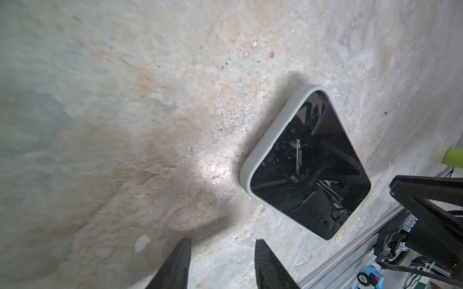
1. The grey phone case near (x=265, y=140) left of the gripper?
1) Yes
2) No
2) No
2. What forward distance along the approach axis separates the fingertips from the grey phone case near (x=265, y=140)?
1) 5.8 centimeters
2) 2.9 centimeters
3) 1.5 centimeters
2) 2.9 centimeters
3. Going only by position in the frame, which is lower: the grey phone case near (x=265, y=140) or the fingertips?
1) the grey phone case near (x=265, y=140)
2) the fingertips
2) the fingertips
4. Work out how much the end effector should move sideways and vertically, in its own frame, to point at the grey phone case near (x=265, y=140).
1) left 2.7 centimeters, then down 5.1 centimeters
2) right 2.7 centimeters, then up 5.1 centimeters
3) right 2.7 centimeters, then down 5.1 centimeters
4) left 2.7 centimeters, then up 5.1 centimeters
2) right 2.7 centimeters, then up 5.1 centimeters
